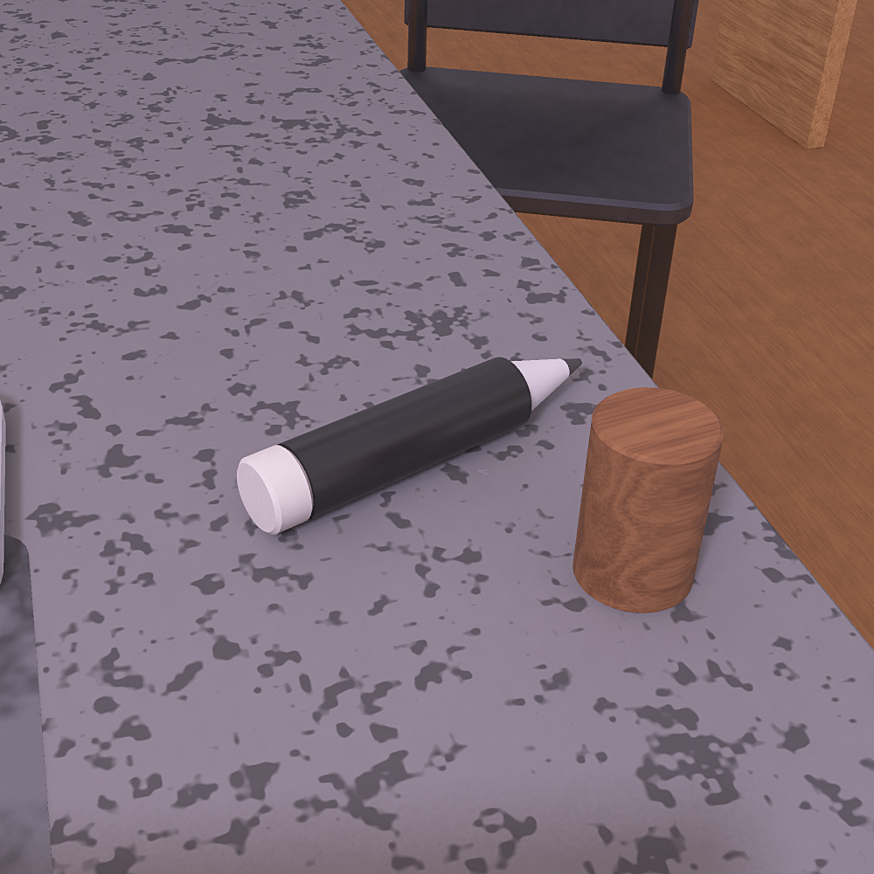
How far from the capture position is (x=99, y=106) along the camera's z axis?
47.4cm

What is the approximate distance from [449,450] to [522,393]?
24 millimetres

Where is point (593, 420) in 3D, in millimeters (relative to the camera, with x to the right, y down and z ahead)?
(31, -3, 243)

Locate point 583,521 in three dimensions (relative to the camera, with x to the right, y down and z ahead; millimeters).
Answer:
(30, 17, 254)

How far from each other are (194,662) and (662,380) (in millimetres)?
1830

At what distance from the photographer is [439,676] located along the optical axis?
9.47 inches

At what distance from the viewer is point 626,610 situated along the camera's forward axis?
256 millimetres

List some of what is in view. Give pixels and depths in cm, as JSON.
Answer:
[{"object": "cylinder", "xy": [645, 498], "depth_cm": 23.8}]

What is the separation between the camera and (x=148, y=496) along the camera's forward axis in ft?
0.927

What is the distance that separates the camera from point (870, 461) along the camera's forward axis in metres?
1.854

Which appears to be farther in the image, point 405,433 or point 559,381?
point 559,381

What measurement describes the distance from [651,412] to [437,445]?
5.9 cm

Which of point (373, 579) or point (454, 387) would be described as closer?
point (373, 579)

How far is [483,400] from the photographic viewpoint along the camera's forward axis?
0.291m

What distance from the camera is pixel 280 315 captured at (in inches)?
13.79

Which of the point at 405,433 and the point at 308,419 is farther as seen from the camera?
the point at 308,419

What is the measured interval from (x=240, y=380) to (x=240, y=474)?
57 mm

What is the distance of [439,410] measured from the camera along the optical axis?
11.23 inches
